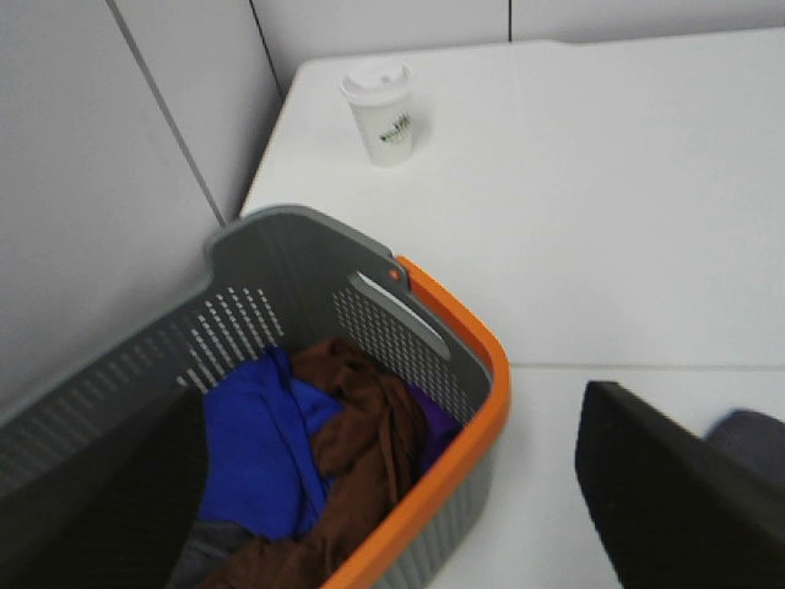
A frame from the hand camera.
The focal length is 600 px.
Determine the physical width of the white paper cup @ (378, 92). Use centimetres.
7.1
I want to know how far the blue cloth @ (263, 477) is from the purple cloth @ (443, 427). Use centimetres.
14.5
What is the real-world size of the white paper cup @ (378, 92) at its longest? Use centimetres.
13.0
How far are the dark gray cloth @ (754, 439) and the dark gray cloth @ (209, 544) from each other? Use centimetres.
43.1
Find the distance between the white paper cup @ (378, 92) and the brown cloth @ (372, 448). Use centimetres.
42.4
